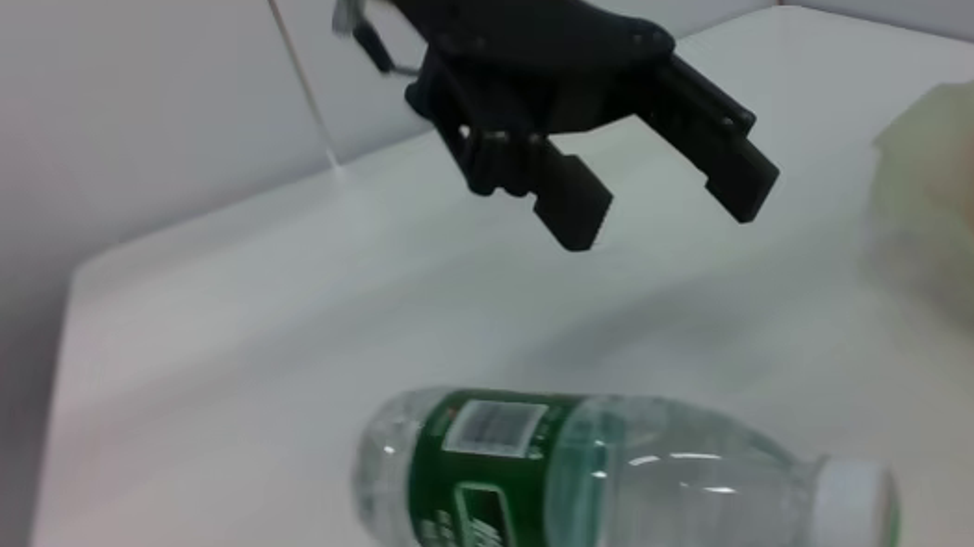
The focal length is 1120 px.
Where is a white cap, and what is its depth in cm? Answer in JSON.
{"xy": [856, 508], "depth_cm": 31.8}
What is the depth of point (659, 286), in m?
0.559
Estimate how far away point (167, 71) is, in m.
0.835
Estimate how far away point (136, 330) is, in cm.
68.3
